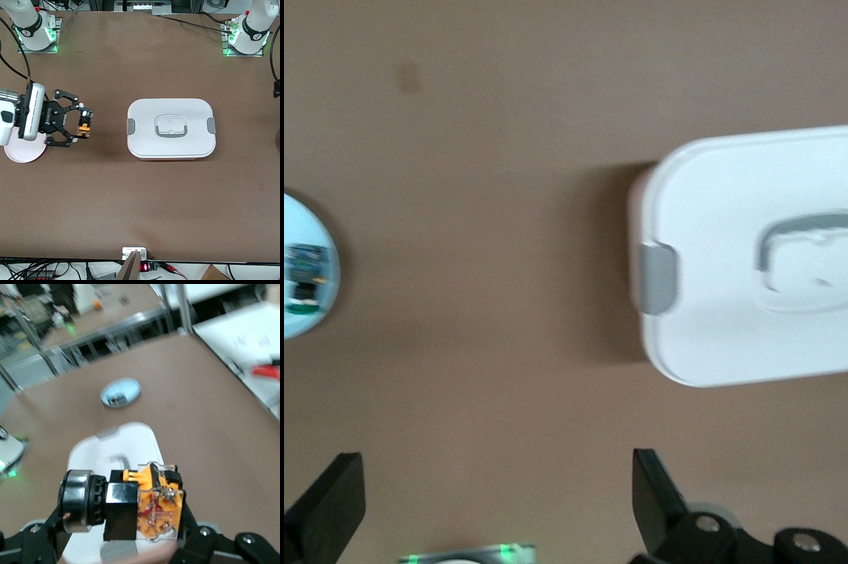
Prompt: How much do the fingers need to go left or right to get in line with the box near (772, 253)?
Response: That's 23.4 cm right.

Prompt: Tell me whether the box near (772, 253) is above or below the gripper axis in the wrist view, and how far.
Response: Target offset 7.1 cm up.

